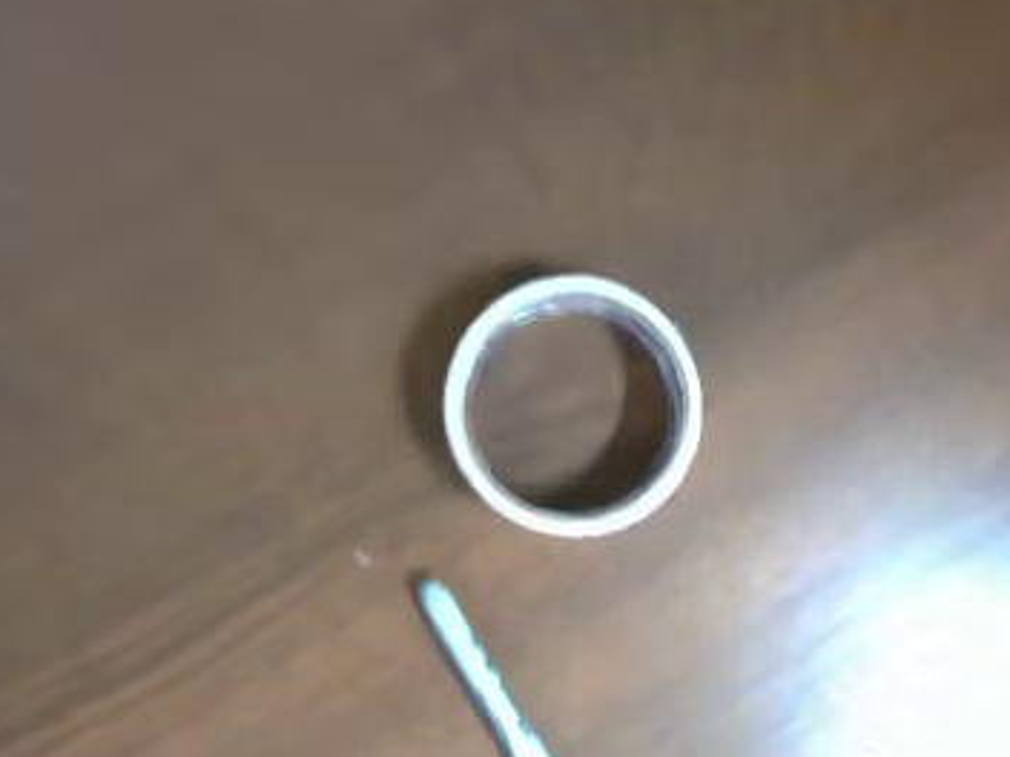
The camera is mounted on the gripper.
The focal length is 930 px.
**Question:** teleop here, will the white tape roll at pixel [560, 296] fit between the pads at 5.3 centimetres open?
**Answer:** No

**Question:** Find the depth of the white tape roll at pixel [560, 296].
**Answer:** Its depth is about 33.7 centimetres.

